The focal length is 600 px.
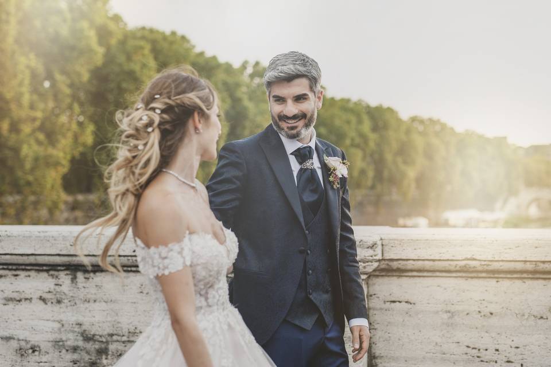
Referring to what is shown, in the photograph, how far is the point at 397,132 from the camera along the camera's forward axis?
64.7 m

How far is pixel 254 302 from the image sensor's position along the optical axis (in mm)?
2586

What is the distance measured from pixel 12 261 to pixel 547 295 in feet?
10.4

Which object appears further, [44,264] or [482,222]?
[482,222]

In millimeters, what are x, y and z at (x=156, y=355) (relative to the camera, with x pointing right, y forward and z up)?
(-417, 2084, -602)

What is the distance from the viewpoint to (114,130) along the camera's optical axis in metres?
2.37

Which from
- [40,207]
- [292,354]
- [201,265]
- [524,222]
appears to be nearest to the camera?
[201,265]

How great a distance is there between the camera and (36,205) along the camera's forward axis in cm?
2309

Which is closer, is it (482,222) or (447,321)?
(447,321)

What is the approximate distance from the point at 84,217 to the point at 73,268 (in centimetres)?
2682

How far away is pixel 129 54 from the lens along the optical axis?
27.2 meters

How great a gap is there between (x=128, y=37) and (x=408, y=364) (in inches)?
1094

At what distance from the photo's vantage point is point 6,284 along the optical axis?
3.63 metres

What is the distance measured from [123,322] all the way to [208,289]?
1622 mm

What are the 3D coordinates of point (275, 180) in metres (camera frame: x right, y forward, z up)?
(0.00, 2.65, 0.01)

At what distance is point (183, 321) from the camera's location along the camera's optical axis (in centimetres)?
186

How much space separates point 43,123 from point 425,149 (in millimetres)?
55569

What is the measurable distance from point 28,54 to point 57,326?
21220mm

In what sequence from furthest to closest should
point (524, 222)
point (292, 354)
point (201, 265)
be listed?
1. point (524, 222)
2. point (292, 354)
3. point (201, 265)

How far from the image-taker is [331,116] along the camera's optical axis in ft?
177

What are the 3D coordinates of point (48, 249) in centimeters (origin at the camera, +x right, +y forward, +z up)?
(-133, 349, -39)

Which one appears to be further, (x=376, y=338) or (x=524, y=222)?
(x=524, y=222)

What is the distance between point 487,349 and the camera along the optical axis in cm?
347
